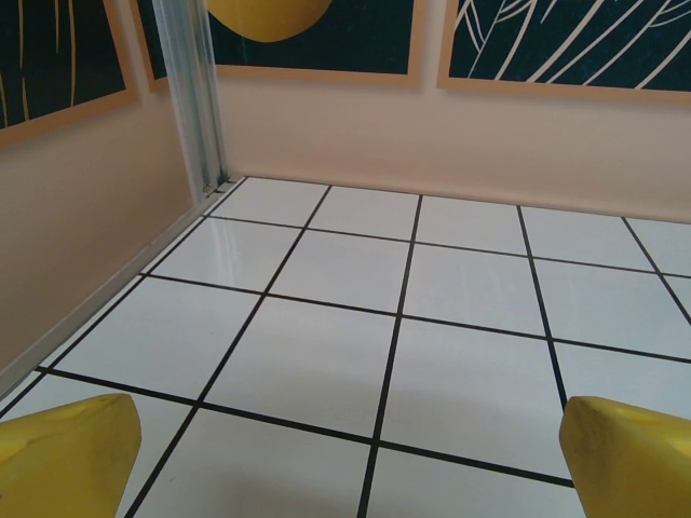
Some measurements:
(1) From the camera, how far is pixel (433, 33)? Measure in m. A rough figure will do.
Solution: 0.42 meters
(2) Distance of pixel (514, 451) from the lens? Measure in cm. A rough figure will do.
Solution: 21 centimeters
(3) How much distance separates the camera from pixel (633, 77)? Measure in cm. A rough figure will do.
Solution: 40 centimeters
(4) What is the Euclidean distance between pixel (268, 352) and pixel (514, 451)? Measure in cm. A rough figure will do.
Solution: 15 centimeters
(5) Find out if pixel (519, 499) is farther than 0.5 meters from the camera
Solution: no
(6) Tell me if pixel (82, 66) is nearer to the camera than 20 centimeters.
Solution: no
